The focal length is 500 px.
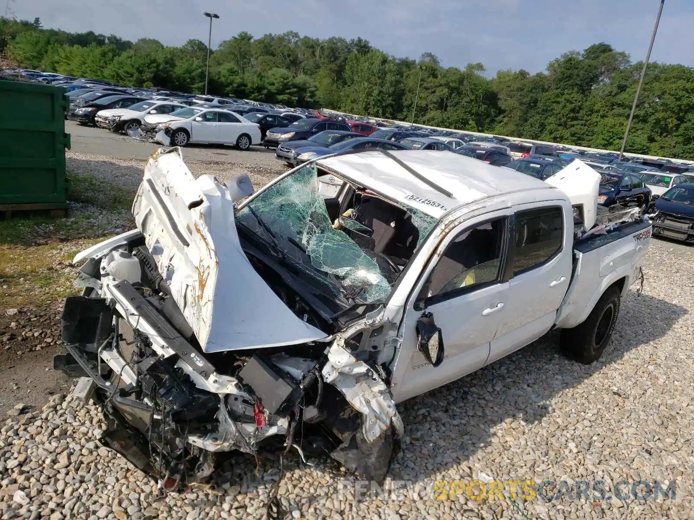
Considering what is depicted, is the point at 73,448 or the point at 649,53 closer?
the point at 73,448

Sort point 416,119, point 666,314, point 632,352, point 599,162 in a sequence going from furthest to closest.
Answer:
1. point 416,119
2. point 599,162
3. point 666,314
4. point 632,352

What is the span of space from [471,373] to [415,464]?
1395 millimetres

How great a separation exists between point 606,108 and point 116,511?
62288 millimetres

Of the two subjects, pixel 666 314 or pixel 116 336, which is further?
pixel 666 314

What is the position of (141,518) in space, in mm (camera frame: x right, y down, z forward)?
(-1136, 1426, 2777)

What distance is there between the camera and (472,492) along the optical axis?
11.0 feet

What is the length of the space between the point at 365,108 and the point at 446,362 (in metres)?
74.5

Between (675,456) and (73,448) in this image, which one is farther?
(675,456)

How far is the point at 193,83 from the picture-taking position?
50.3m

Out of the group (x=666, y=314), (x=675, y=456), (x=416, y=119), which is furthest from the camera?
(x=416, y=119)

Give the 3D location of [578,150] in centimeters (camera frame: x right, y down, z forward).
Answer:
(1841, -870, 3997)

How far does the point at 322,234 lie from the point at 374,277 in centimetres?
74

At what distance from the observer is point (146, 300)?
3.12 metres

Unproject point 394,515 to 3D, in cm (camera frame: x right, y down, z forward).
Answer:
(29, 155, 306)

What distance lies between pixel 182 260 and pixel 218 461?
1198 millimetres

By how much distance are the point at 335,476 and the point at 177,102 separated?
22.4 metres

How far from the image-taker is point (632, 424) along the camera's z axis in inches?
172

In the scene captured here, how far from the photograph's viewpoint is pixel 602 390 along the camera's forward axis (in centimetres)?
486

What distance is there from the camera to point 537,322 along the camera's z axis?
430 cm

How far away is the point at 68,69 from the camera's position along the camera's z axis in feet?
163

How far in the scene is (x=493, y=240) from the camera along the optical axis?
12.3 feet

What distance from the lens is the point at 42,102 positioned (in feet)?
22.9
